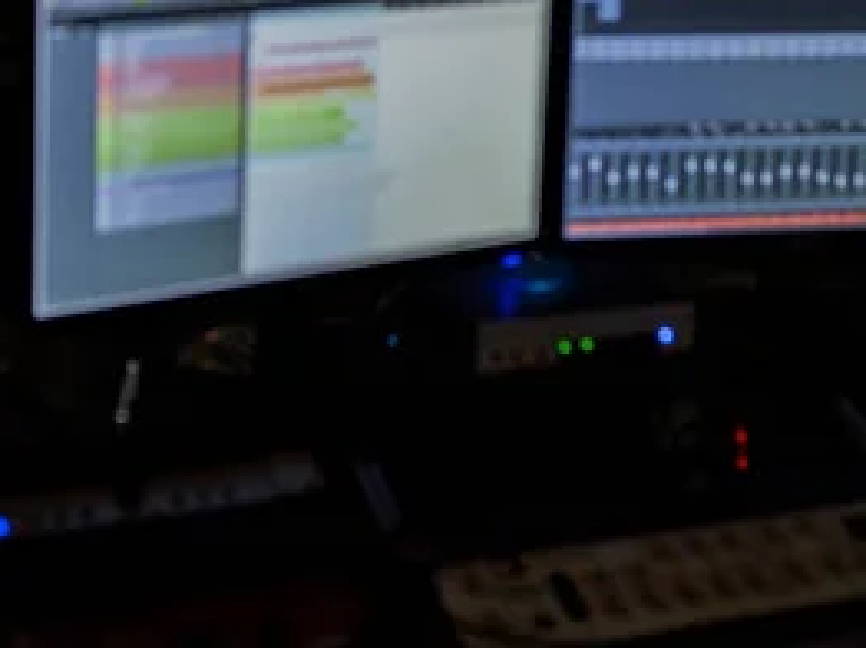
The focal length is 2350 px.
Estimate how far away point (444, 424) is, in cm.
239.5
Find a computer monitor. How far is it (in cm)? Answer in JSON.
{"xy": [285, 117], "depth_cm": 237.3}
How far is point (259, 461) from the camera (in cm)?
231.3
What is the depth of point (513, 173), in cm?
246.7
